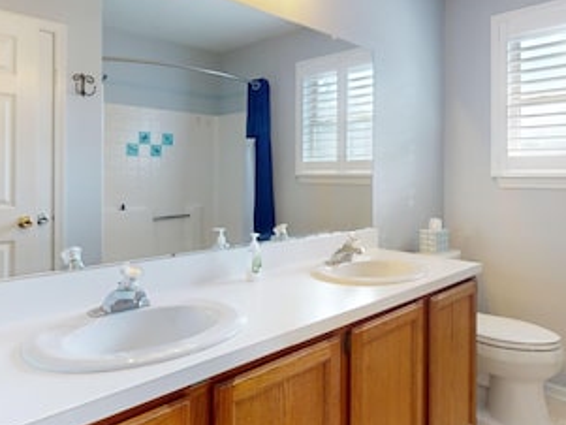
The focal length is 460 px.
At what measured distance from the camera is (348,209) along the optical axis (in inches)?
88.0

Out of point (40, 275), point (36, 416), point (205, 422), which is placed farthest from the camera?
point (40, 275)

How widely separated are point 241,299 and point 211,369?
444mm

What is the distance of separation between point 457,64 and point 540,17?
20.1 inches

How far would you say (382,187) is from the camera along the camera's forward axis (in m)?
2.38

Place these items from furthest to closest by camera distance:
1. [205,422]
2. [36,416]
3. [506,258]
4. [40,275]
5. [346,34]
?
[506,258] > [346,34] > [40,275] > [205,422] > [36,416]

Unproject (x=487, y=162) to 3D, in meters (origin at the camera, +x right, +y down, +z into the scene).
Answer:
(1.21, -0.30, 2.58)

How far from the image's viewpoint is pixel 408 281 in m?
1.66

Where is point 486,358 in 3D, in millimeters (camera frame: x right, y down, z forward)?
(960, 672, 2160)

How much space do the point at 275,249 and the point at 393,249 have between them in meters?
0.85

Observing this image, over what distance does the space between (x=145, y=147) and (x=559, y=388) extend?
241 centimetres

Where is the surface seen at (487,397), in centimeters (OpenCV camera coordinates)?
(105, 93, 237)

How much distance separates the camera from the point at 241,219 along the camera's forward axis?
1827 mm

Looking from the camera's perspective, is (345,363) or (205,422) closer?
(205,422)

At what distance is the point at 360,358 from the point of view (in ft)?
4.55

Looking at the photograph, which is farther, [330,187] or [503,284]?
[503,284]

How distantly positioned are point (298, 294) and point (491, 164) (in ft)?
5.37

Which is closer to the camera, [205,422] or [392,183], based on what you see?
[205,422]

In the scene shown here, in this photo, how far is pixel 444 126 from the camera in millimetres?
2760

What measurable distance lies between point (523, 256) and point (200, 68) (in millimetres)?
1995

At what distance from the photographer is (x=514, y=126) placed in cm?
245

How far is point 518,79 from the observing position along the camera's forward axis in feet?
7.93

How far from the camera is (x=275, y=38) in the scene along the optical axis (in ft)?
6.05
